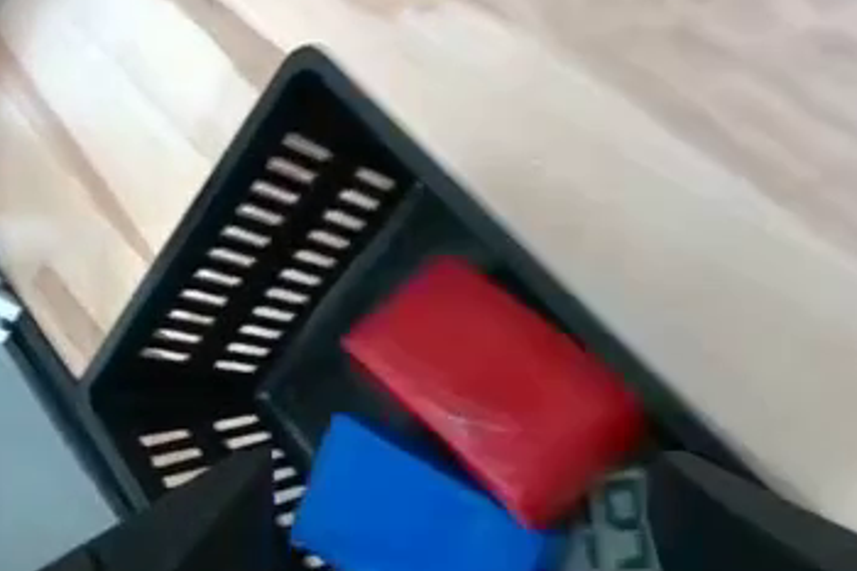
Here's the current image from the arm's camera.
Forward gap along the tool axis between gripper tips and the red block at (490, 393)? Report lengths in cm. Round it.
The fingertips would come level with the red block at (490, 393) after a forward move of 6 centimetres.
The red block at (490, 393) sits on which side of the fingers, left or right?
With respect to the fingers, the red block at (490, 393) is located on the right.
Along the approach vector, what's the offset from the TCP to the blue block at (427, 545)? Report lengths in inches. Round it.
The along-axis distance from the fingertips to the blue block at (427, 545) works out to 2 inches.
